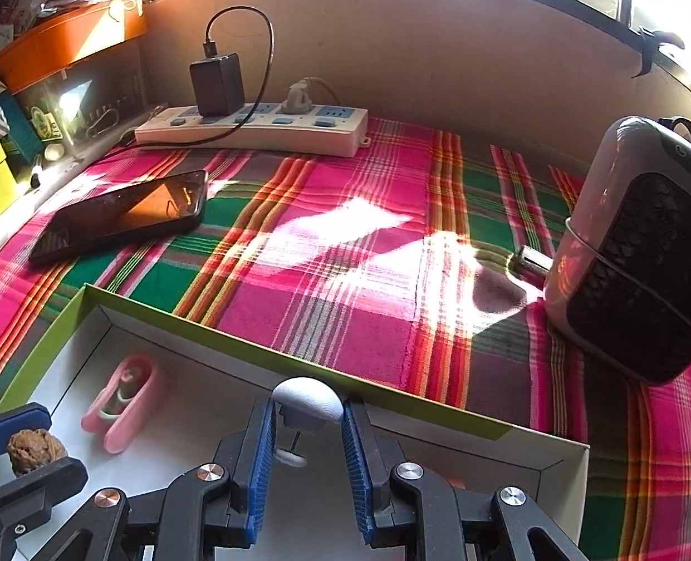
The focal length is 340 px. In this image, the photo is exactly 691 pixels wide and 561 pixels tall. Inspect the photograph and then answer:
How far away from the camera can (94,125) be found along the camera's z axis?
1.196 feet

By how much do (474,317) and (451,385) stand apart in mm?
45

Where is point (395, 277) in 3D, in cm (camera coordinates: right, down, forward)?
(2.9, -0.2, 19.4)

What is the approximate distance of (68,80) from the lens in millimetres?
284

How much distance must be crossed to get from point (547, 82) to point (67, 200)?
0.538m

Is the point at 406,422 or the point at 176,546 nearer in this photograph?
the point at 176,546

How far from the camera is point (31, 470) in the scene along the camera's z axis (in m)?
0.069

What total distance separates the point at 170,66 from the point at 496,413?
0.587 m

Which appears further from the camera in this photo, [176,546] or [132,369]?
[132,369]

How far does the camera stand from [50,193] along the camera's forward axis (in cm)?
29.3

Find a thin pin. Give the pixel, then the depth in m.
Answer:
(308,399), 0.106 m

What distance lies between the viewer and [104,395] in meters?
0.116

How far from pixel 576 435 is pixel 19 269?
16.05 inches

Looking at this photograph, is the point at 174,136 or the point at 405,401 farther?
the point at 174,136

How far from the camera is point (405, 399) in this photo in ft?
0.369

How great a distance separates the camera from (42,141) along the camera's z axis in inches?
14.07

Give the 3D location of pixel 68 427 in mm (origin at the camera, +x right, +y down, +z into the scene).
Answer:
(-135, 69, 116)

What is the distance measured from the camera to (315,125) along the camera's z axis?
28.4 cm
